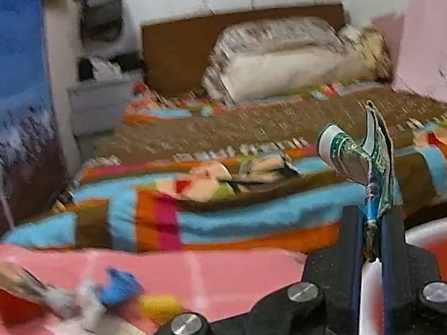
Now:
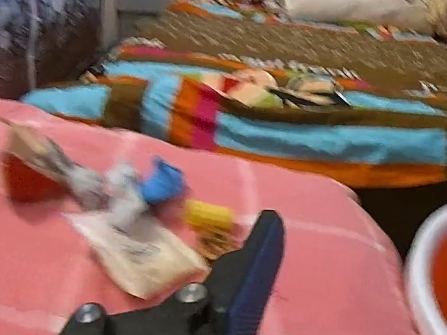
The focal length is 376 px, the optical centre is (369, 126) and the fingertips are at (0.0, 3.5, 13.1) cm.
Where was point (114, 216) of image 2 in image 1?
[85, 321]
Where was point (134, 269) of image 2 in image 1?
out of view
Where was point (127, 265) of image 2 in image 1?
out of view
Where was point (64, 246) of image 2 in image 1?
out of view
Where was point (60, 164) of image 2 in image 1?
[37, 288]
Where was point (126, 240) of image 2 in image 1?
out of view
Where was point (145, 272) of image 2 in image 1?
out of view
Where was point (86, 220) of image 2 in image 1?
[65, 329]
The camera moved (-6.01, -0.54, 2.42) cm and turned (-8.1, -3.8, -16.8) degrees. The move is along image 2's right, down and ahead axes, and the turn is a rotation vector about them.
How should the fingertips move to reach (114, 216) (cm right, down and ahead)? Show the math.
In image 1: (85, 321)
Lens distortion: too large to triangulate
Depth ≈ 17.3 cm
Right of the camera ≈ -14.4 cm
Down from the camera ≈ 5.1 cm
From the fingertips = (right, down, depth) − fingertips = (-14.4, 5.1, 17.3) − (0.0, 3.5, 13.1) = (-14.4, 1.6, 4.2) cm
Between the fingers? no
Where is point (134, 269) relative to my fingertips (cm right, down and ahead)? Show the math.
In image 1: out of view, so can't triangulate
Depth ≈ 15.0 cm
Right of the camera ≈ -11.7 cm
Down from the camera ≈ 7.1 cm
From the fingertips = (right, down, depth) − fingertips = (-11.7, 7.1, 15.0) − (0.0, 3.5, 13.1) = (-11.7, 3.6, 1.9) cm
Between the fingers? no
